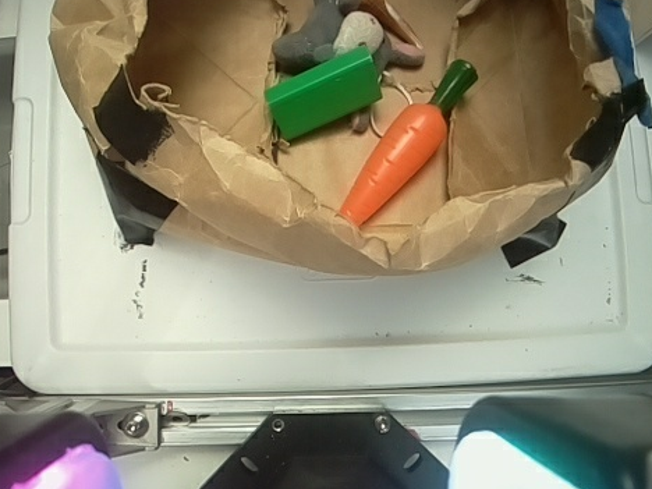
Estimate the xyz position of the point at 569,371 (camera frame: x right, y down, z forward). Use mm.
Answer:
(150, 77, 287)

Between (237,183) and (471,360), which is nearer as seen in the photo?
(237,183)

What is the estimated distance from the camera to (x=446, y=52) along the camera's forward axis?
1.003 ft

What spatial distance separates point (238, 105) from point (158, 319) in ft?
0.468

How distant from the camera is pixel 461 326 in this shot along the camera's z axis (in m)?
0.287

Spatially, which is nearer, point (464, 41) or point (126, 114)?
point (126, 114)

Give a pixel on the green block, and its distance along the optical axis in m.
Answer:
(326,92), 0.262 m

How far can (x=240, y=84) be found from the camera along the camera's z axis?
0.288m

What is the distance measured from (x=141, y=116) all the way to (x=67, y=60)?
60 mm

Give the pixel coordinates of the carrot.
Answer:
(399,159)

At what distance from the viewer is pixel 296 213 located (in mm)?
159

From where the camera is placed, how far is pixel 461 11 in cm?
28.6

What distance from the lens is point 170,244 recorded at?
28.0 centimetres

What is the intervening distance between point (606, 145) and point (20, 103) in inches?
12.90

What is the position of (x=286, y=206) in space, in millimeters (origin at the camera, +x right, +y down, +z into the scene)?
(-14, -13, 161)

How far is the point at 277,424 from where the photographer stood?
258 mm

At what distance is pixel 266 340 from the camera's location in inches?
10.89

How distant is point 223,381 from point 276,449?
52 mm
